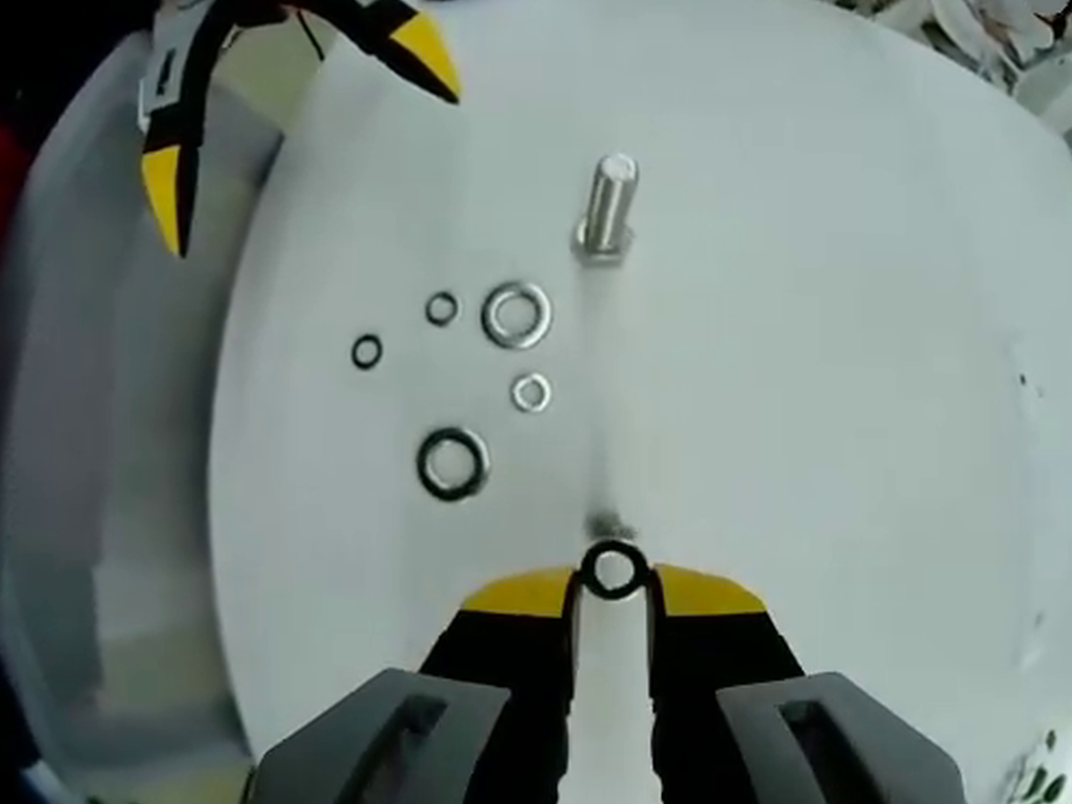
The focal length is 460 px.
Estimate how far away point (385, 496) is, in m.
0.202
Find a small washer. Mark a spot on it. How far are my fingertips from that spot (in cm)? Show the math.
Where the fingertips would meet: pixel (606, 574), depth ≈ 12.5 cm
Small washer: pixel (506, 292), depth ≈ 23.4 cm
Ahead = object depth - fingertip depth = 23.4 - 12.5 = 10.9 cm
Right of the fingertips ≈ -4.9 cm
Down from the fingertips ≈ -10.0 cm
Straight-line distance = sqrt(ahead^2 + right^2 + down^2) = sqrt(10.9^2 + (-4.9)^2 + (-10.0)^2) = 15.6 cm
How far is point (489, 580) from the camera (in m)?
0.197
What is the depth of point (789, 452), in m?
0.226
